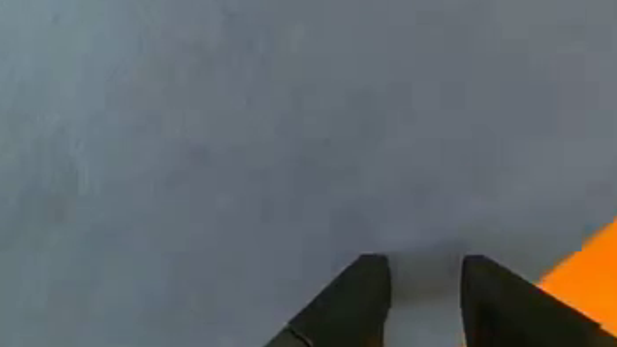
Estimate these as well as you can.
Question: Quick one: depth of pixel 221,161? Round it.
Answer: About 10 centimeters.

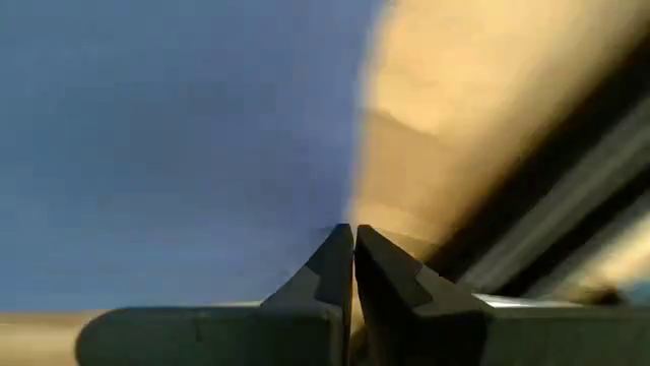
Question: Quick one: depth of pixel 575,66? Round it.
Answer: About 12 centimeters.

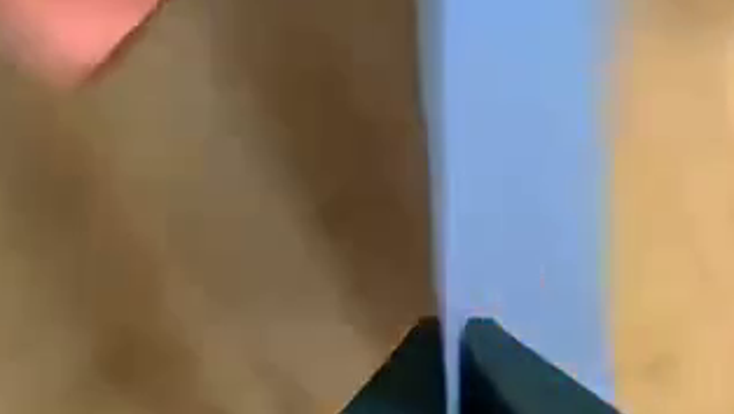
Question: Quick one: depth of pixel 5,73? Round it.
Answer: About 24 centimeters.

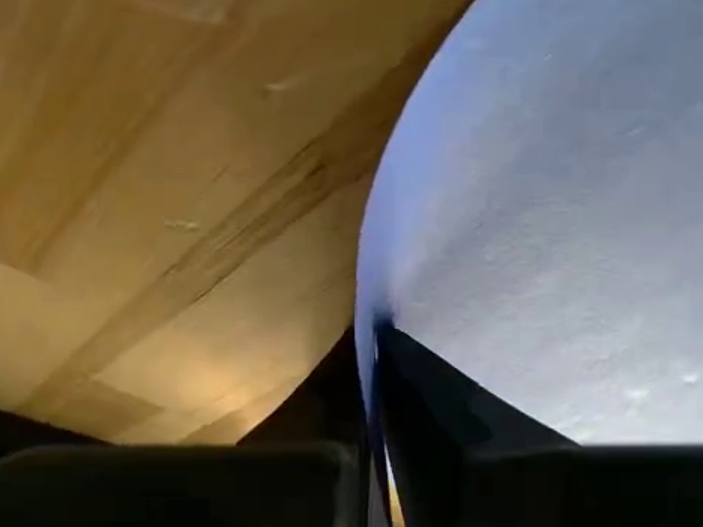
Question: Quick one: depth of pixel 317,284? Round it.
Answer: About 10 centimeters.

